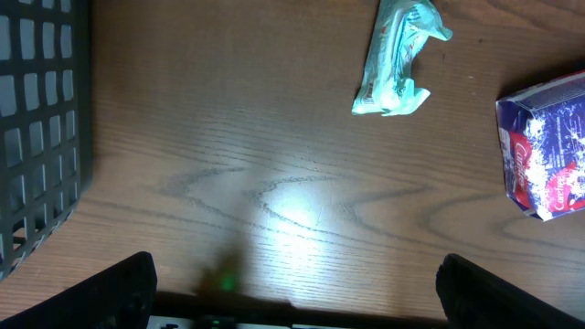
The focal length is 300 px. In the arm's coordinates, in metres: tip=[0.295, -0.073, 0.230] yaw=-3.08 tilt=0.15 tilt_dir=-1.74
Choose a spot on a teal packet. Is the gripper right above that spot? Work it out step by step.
Teal packet: at (409, 22)
Where the gripper would land: (287, 128)
Error right in the image ≈ 0.101 m
Error up in the image ≈ 0.101 m
Image right, in the arm's axes = (cos(yaw), sin(yaw)) = (cos(-3.08), sin(-3.08)) = (-0.998, -0.062)
Image up, in the arm's axes = (-sin(yaw), cos(yaw)) = (0.062, -0.998)
Move = error right × image right + error up × image up = 0.101 × (-0.998, -0.062) + 0.101 × (0.062, -0.998) = (-0.095, -0.107) m
New position = tip + move = (0.295, -0.073) + (-0.095, -0.107) = (0.200, -0.180) m
Distance to move = √((-0.095)² + (-0.107)²) = 0.143 m
Lined up (within 0.02 m)? 0.143 ≥ 0.02, so no
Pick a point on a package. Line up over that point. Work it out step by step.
Package: at (541, 113)
Where the gripper would land: (287, 128)
Error right in the image ≈ 0.232 m
Error up in the image ≈ 0.026 m
Image right, in the arm's axes = (cos(yaw), sin(yaw)) = (cos(-3.08), sin(-3.08)) = (-0.998, -0.062)
Image up, in the arm's axes = (-sin(yaw), cos(yaw)) = (0.062, -0.998)
Move = error right × image right + error up × image up = 0.232 × (-0.998, -0.062) + 0.026 × (0.062, -0.998) = (-0.230, -0.040) m
New position = tip + move = (0.295, -0.073) + (-0.230, -0.040) = (0.065, -0.113) m
Distance to move = √((-0.230)² + (-0.040)²) = 0.233 m
Already lined up (within 0.02 m)? 0.233 ≥ 0.02, so no
